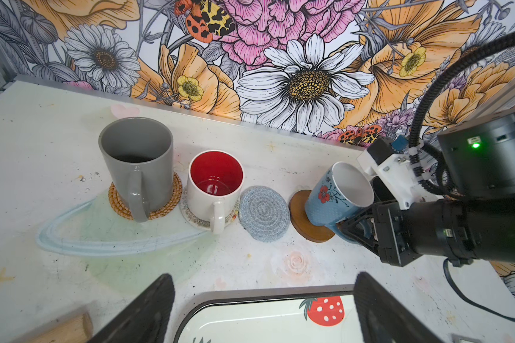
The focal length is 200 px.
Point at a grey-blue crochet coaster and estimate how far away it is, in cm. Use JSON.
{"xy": [263, 209], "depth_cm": 38.8}
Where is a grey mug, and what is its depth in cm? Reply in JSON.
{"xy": [134, 140], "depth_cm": 28.6}
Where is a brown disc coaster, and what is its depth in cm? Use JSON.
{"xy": [319, 234], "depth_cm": 39.1}
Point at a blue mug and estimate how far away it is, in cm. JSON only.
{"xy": [329, 198], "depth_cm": 31.6}
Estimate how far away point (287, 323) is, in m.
0.291
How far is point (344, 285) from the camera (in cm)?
35.8
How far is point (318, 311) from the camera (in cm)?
31.3
